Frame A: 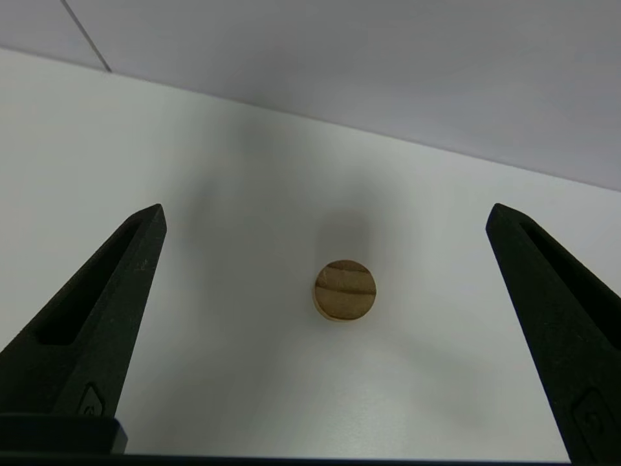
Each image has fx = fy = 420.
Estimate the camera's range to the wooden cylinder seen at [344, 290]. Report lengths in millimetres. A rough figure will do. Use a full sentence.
The distance from the camera to the wooden cylinder seen at [344, 290] is 238 mm.

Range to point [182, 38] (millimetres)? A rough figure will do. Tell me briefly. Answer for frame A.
The camera's distance to point [182, 38] comes out to 230 mm.

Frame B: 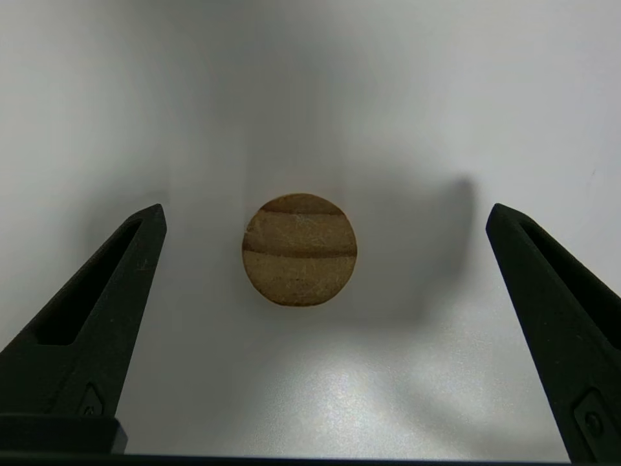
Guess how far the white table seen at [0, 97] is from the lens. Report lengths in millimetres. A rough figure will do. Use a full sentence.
Seen from the camera, the white table seen at [0, 97] lies at a depth of 132 mm.

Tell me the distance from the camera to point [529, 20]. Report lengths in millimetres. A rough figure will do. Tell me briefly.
The range from the camera to point [529, 20] is 161 mm.

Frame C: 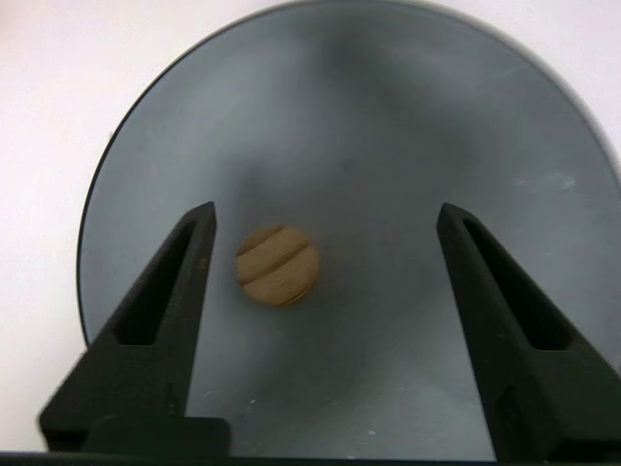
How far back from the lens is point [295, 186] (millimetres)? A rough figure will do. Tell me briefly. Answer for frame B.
Measured from the camera, point [295, 186] is 145 mm away.

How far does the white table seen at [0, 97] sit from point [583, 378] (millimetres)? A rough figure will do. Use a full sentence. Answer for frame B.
The vector from point [583, 378] to the white table seen at [0, 97] has a length of 178 mm.

